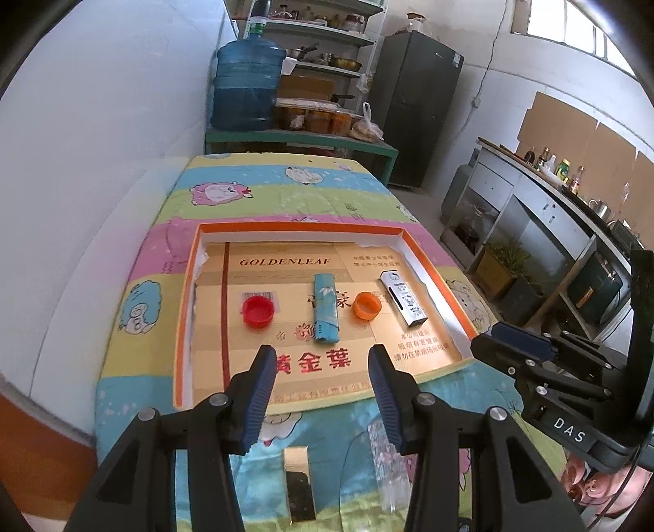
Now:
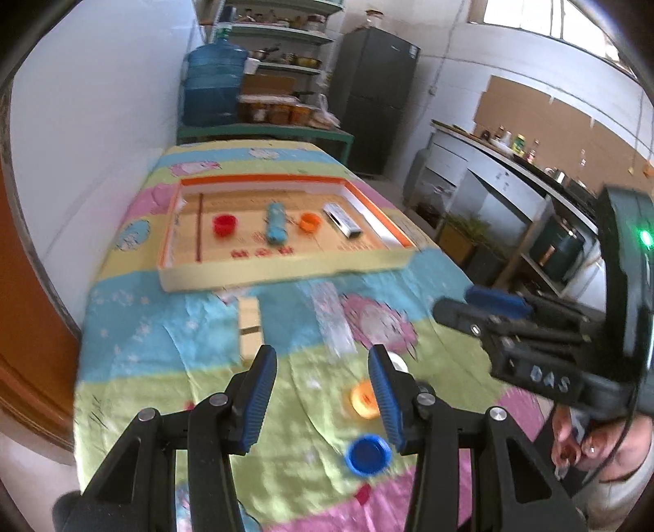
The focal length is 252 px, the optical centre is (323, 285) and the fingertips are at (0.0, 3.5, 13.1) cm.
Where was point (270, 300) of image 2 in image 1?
[319, 436]
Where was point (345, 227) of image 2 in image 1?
[407, 312]
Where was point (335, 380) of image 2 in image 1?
[384, 525]
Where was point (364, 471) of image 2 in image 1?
out of view
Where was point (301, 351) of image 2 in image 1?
[353, 500]
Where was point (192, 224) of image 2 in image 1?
[215, 302]
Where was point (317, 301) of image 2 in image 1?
[377, 446]
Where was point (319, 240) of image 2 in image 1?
[376, 331]
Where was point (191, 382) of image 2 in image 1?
out of view
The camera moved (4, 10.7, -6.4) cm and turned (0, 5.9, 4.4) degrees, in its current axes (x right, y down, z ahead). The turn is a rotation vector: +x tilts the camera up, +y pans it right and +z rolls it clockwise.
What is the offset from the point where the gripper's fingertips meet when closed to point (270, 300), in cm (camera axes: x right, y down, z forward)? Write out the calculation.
Same point in image 1: (319, 436)
Lens distortion: too large to triangulate
Estimated depth ≈ 23.7 cm
Right of the camera = (x - centre x) * depth / focal length = (270 - 323) * 23.7 / 252 = -5.0 cm
Down from the camera = (y - centre y) * depth / focal length = (300 - 285) * 23.7 / 252 = 1.4 cm
From the fingertips = (right, down, depth) - fingertips = (-5.0, 1.4, 23.7) - (0.0, 3.5, 13.1) = (-5.0, -2.1, 10.6) cm
Between the fingers? no
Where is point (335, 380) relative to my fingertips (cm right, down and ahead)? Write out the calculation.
Same point in image 1: (384, 525)
Lens distortion: too large to triangulate
Estimated depth ≈ 19.2 cm
Right of the camera ≈ 1.0 cm
Down from the camera ≈ 7.6 cm
From the fingertips = (right, down, depth) - fingertips = (1.0, 7.6, 19.2) - (0.0, 3.5, 13.1) = (1.0, 4.1, 6.1) cm
Between the fingers? no
